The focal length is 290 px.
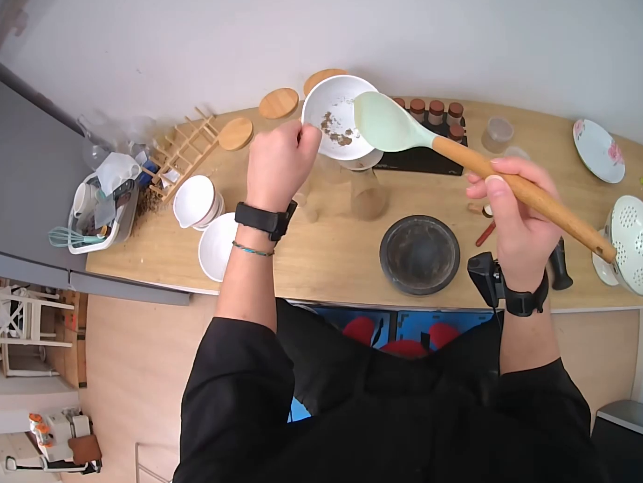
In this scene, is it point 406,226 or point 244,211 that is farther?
point 406,226

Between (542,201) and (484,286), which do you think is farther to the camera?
(484,286)

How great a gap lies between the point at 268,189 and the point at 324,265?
303 millimetres

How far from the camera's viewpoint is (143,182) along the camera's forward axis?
819 mm

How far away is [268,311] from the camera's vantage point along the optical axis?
34.8 cm

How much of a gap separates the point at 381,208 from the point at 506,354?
0.372 metres

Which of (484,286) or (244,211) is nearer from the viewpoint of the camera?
(484,286)

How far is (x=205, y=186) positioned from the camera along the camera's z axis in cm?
59.1

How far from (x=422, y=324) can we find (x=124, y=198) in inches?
44.01

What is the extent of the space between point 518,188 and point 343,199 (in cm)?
46.3

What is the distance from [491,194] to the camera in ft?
0.607

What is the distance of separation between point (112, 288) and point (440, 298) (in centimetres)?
169.2

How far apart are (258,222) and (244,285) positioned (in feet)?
0.245

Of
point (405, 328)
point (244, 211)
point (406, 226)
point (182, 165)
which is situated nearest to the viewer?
point (244, 211)

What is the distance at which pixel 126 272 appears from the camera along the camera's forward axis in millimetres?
729

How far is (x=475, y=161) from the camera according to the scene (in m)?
0.205

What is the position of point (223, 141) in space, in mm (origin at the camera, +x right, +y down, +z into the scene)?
(-221, -226, 592)

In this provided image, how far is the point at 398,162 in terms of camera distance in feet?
1.940

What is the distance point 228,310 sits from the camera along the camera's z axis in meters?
0.321

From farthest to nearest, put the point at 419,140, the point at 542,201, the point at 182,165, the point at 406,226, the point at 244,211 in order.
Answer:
1. the point at 182,165
2. the point at 406,226
3. the point at 244,211
4. the point at 419,140
5. the point at 542,201

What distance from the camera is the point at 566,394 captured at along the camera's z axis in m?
0.216

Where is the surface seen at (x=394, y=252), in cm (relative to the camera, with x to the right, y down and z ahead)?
(13.1, 1.9, 50.3)

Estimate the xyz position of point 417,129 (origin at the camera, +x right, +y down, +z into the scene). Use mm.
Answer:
(90, -108, 249)
